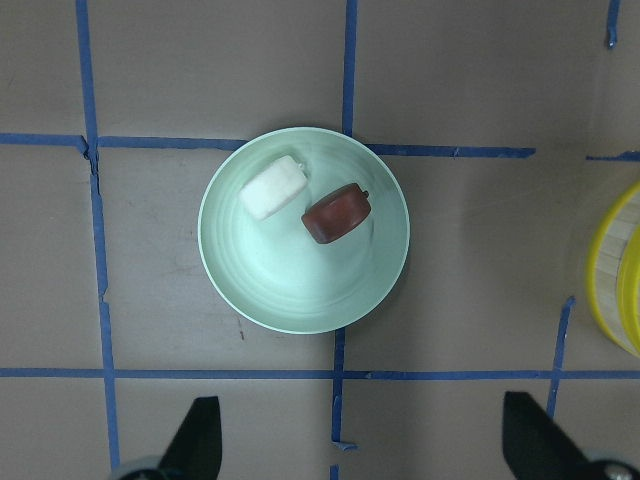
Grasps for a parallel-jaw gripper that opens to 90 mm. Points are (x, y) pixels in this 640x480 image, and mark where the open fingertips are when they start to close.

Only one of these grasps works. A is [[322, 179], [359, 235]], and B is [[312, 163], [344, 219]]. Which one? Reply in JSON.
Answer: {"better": "A", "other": "finger_hits_object"}

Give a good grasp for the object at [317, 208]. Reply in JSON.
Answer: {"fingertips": [[319, 186], [351, 235]]}

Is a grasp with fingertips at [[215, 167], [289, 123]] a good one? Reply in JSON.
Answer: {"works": false, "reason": "misses"}

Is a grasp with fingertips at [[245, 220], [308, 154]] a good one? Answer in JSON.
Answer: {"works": true}

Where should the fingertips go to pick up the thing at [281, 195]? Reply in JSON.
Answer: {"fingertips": [[254, 162], [295, 210]]}

